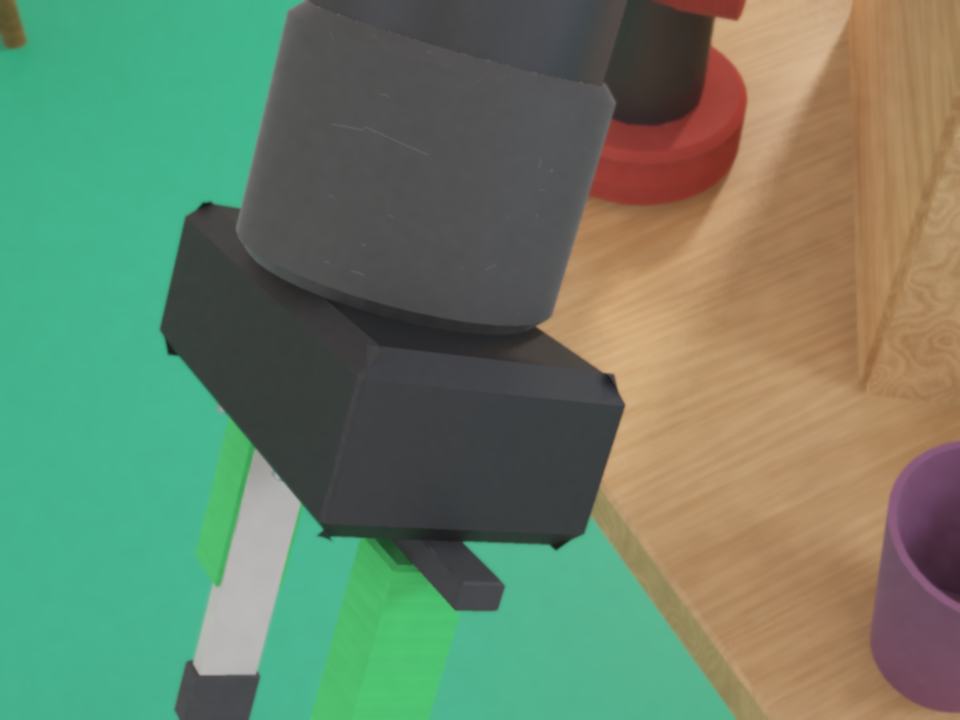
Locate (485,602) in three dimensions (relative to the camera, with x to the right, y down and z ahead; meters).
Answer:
(0.001, 0.044, 0.263)

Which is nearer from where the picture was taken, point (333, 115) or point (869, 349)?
point (333, 115)

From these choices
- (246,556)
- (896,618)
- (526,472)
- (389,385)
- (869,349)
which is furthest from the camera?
(869,349)

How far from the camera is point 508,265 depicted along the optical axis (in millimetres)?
273

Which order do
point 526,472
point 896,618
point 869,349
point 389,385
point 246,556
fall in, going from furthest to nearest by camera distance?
1. point 869,349
2. point 896,618
3. point 246,556
4. point 526,472
5. point 389,385

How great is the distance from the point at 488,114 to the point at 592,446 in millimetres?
66

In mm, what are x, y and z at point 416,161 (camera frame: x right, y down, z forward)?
(-11, -36, 262)

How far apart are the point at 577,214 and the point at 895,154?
0.36 m

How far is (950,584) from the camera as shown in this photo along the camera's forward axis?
562mm

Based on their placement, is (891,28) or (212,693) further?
(891,28)

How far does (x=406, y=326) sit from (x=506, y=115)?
4.3cm

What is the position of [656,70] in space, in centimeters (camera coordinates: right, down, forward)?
(8.1, -13.2, 66.5)

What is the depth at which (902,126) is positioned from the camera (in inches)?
23.69

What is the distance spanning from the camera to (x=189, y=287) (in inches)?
12.62

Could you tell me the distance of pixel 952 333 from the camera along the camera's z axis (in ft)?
1.95

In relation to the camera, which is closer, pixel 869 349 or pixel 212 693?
pixel 212 693

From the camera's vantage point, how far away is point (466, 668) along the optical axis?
1.22 metres

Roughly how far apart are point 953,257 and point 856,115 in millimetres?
188

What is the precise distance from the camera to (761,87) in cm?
76.2

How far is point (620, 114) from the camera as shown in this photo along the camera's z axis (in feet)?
2.26

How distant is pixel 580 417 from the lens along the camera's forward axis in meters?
0.27

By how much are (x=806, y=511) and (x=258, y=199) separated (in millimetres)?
371

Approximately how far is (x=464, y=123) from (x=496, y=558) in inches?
41.47
